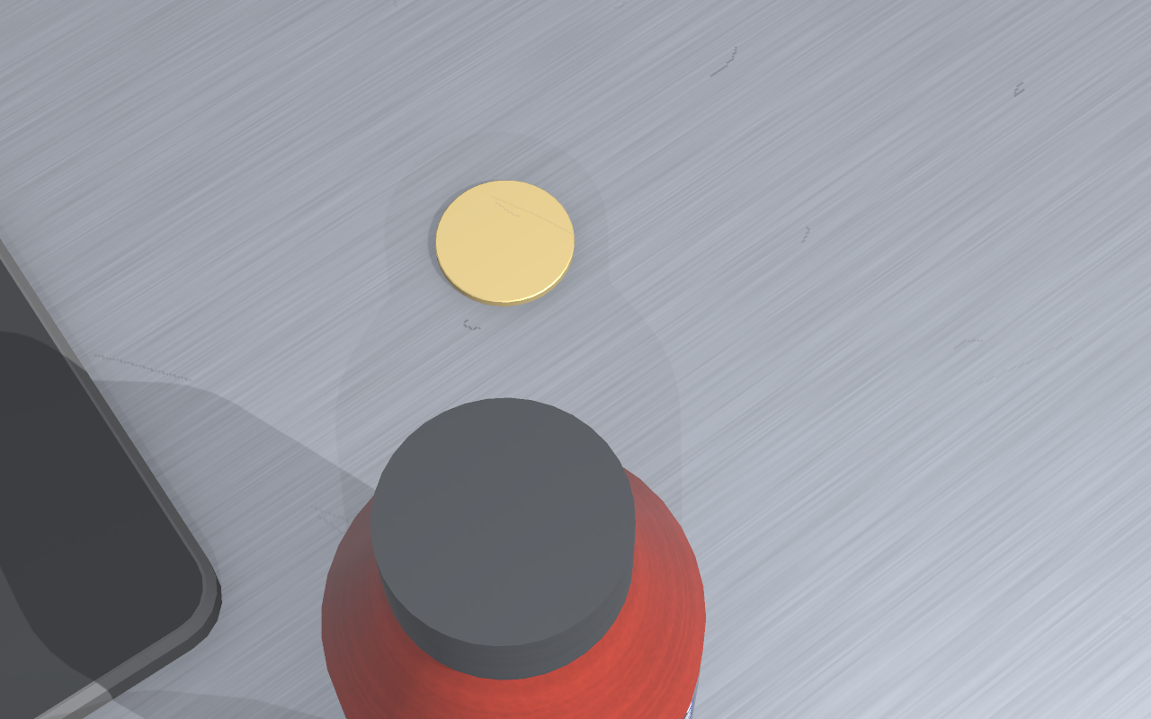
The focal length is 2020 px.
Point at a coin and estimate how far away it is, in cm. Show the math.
Pixel: (504, 243)
Edge pixels: (435, 243), (574, 243)
Span in pixels = 574 - 435 = 139 px
Physical span: about 2.5 cm
Depth = focal length * physical span / span in pixels = 2020 * 2.5 / 139 = 36.3 cm
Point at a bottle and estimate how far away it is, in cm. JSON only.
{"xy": [513, 580], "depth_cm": 22.6}
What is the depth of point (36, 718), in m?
0.323
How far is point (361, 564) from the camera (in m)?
0.250
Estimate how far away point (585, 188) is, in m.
0.373
